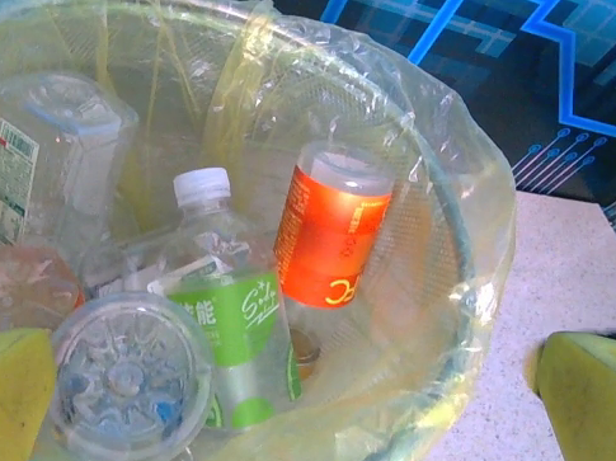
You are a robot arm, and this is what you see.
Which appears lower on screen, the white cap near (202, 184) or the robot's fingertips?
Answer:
In the image, the robot's fingertips appear lower than the white cap near (202, 184).
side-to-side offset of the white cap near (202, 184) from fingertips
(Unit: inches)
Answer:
Lining my fingers up with the white cap near (202, 184) takes a sideways move of 2.1 inches left.
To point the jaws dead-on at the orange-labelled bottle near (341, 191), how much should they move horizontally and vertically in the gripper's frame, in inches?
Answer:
In the gripper's frame, pointing the fingers straight at the orange-labelled bottle near (341, 191) calls for a shift of 0.9 inches right and 2.2 inches down.
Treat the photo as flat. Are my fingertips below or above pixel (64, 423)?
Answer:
In the photo, the fingertips are above pixel (64, 423).
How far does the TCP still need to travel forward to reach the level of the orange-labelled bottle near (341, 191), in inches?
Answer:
For the fingertips to be even with the orange-labelled bottle near (341, 191), the arm must advance 6.5 inches.
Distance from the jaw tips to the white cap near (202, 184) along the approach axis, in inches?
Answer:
For the fingertips to be even with the white cap near (202, 184), the arm must advance 7.2 inches.
